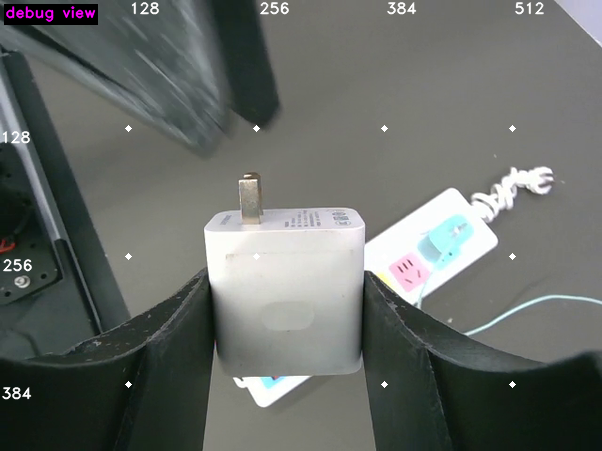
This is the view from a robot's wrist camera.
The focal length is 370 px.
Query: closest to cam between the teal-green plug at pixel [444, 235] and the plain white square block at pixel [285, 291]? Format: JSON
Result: {"answer": "plain white square block"}
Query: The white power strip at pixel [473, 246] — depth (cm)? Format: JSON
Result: {"answer_cm": 38.9}
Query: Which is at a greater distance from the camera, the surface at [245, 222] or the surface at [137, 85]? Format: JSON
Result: {"answer": "surface at [245, 222]"}
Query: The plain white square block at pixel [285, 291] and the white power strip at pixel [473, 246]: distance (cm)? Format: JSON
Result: {"answer_cm": 32.5}
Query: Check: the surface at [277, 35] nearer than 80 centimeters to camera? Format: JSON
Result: {"answer": true}
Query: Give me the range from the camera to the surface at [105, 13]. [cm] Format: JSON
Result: {"answer_cm": 6.8}
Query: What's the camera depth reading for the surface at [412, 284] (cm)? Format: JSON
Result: {"answer_cm": 37.7}
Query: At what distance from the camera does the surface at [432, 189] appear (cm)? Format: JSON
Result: {"answer_cm": 44.0}
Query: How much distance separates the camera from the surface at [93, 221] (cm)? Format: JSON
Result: {"answer_cm": 43.1}
